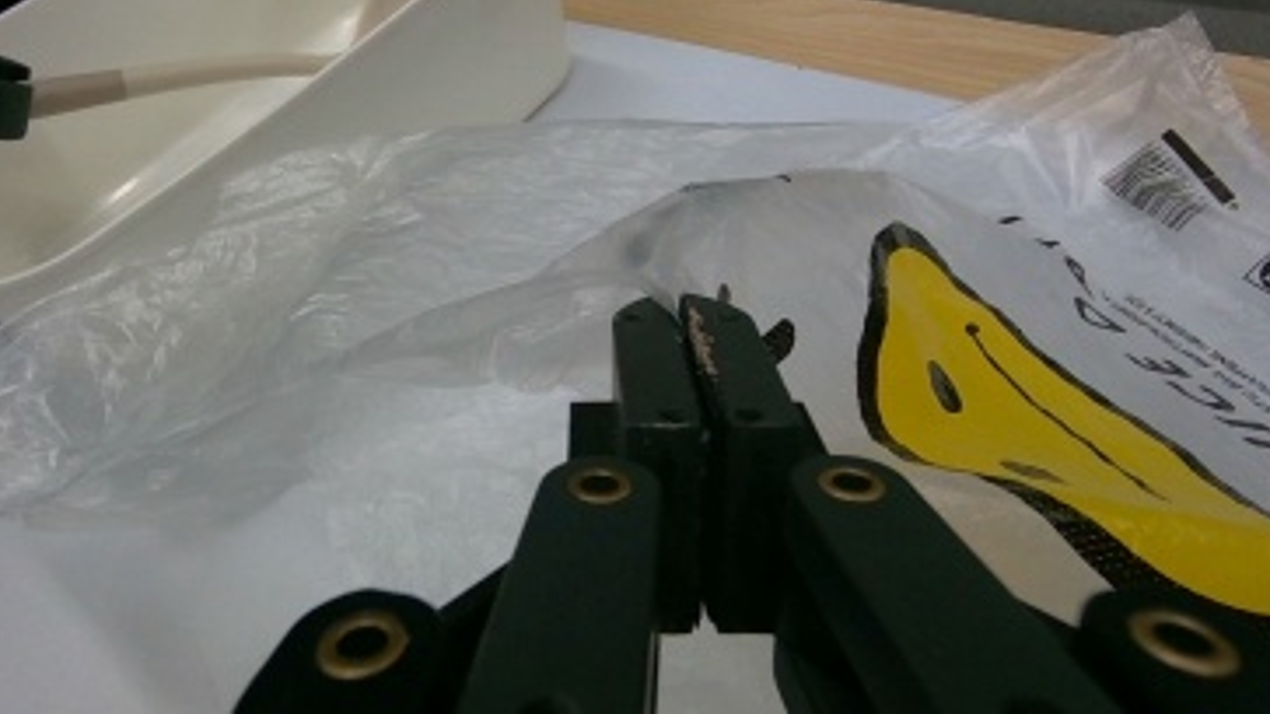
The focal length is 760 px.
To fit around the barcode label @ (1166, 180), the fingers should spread 2.9 cm.
